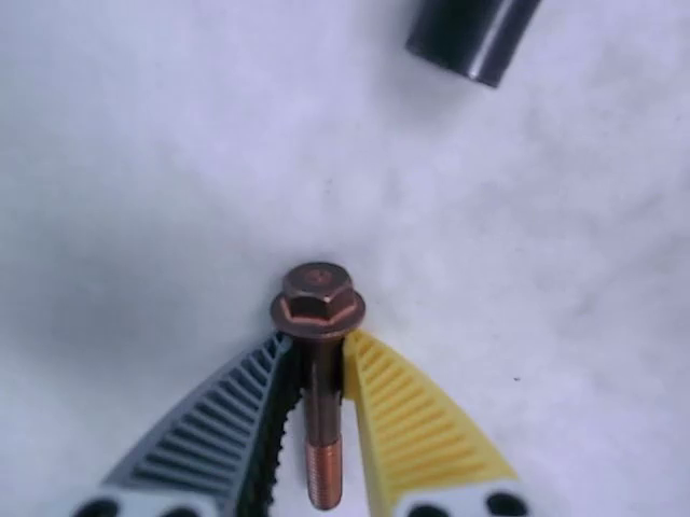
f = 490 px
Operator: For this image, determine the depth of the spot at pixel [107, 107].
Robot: 101 mm
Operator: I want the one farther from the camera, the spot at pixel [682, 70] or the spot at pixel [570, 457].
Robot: the spot at pixel [570, 457]
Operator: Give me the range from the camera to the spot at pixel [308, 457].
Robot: 124 mm
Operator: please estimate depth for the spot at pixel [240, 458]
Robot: 86 mm
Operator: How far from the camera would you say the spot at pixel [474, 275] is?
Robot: 113 mm
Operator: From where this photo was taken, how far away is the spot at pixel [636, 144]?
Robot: 102 mm
